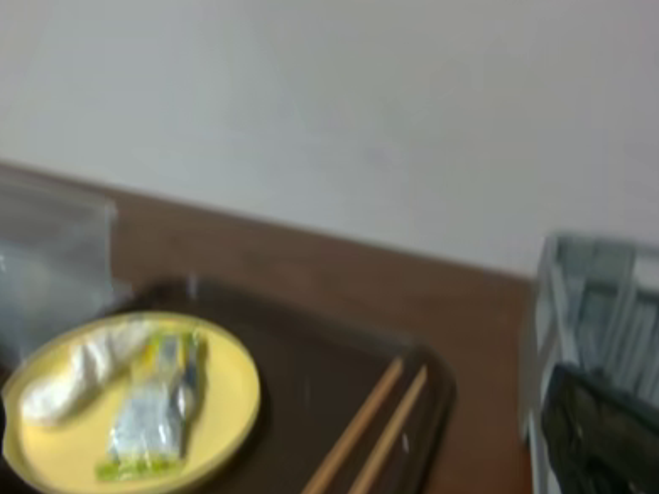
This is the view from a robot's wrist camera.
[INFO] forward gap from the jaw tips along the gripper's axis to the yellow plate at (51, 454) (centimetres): 19.3
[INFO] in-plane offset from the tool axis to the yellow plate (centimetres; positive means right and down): (-14.2, +22.7)
